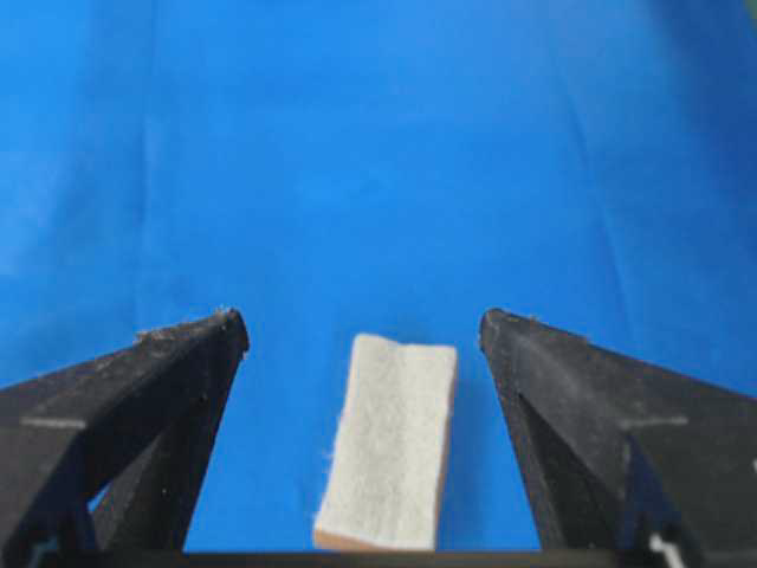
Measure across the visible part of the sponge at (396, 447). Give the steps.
Physical size ≈ 5.4 cm
Endpoints: (334, 440), (446, 454)
Apparent size = sqrt((446 - 334)^2 + (454 - 440)^2) = 113 px
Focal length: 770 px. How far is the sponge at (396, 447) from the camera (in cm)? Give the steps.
Depth = focal length * physical size / apparent size = 770 * 5.4 / 113 = 36.8 cm
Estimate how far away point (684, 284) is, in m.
0.453
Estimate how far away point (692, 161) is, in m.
0.504
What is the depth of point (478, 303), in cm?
44.5
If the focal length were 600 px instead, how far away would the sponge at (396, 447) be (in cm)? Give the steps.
Depth = focal length * physical size / apparent size = 600 * 5.4 / 113 = 28.7 cm
